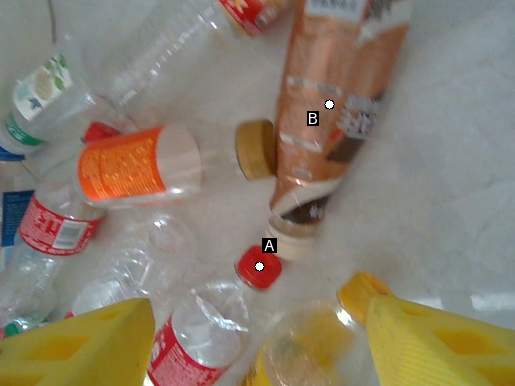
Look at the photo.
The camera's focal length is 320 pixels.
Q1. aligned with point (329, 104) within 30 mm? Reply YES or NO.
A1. NO

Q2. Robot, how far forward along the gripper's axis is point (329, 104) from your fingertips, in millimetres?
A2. 97 mm

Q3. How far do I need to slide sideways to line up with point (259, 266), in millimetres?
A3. right by 2 mm

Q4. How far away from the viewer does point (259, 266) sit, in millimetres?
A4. 218 mm

